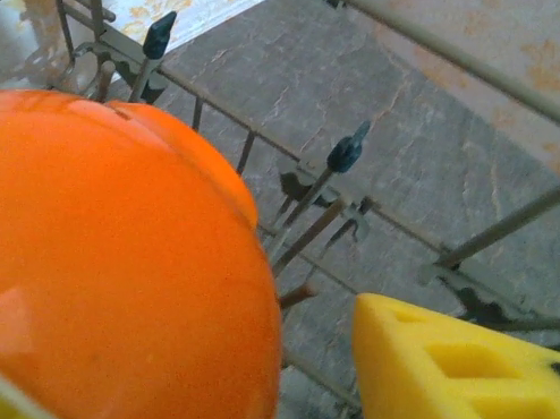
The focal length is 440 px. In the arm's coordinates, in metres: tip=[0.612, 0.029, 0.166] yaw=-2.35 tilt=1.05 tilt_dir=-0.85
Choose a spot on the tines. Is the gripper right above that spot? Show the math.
Tines: pixel (345, 154)
Where the gripper would land: (210, 388)
Error right in the picture ≈ 0.036 m
Error up in the picture ≈ 0.060 m
Picture right, in the arm's axes = (cos(yaw), sin(yaw)) = (cos(-2.35), sin(-2.35)) = (-0.703, -0.711)
Picture up, in the arm's axes = (-sin(yaw), cos(yaw)) = (0.711, -0.703)
Move = error right × picture right + error up × picture up = 0.036 × (-0.703, -0.711) + 0.060 × (0.711, -0.703) = (0.017, -0.068) m
New position = tip + move = (0.612, 0.029) + (0.017, -0.068) = (0.629, -0.039) m
Distance to move = √(0.017² + (-0.068)²) = 0.070 m
Lined up (within 0.02 m)? 0.070 ≥ 0.02, so no
